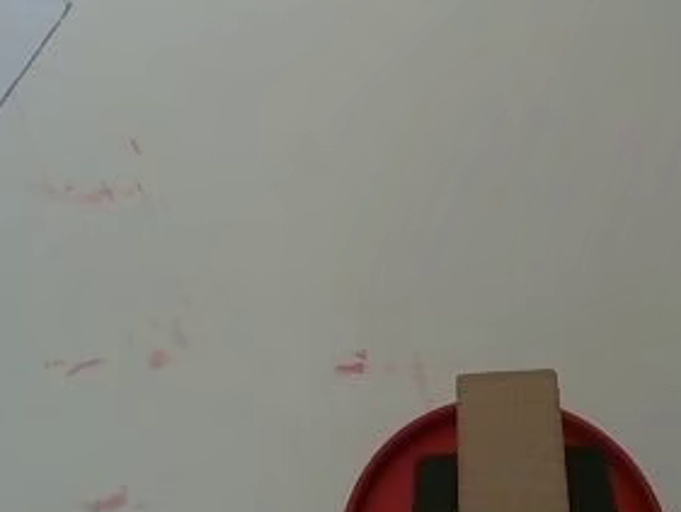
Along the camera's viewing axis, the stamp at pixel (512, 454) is 14.9 cm out.
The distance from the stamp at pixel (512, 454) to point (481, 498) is 0.9 cm.
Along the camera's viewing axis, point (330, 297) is 24.0 cm out.
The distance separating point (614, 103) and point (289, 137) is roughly 9.7 cm.
